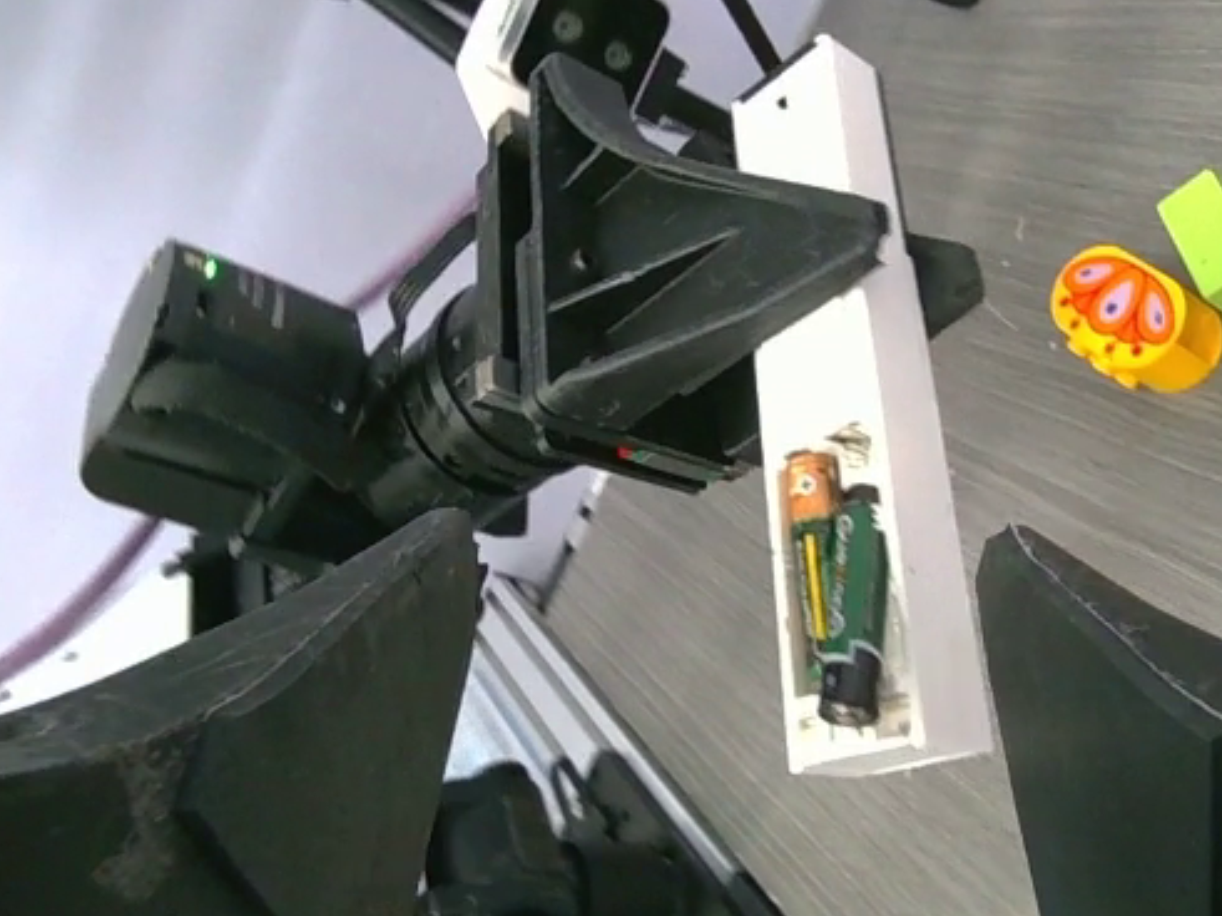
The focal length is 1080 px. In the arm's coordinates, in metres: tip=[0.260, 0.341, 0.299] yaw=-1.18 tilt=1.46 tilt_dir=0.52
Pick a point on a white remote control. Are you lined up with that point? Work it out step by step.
White remote control: at (899, 411)
Spot straight below the gripper: (939, 623)
Offset right in the image ≈ -0.004 m
Offset up in the image ≈ 0.041 m
Image right, in the arm's axes = (cos(yaw), sin(yaw)) = (cos(-1.18), sin(-1.18)) = (0.381, -0.925)
Image up, in the arm's axes = (-sin(yaw), cos(yaw)) = (0.925, 0.381)
Move = offset right × image right + offset up × image up = -0.004 × (0.381, -0.925) + 0.041 × (0.925, 0.381) = (0.036, 0.019) m
Goal = tip + move = (0.260, 0.341) + (0.036, 0.019) = (0.296, 0.360) m
Distance to move = √(0.036² + 0.019²) = 0.041 m
Lined up (within 0.02 m)? 0.041 ≥ 0.02, so no
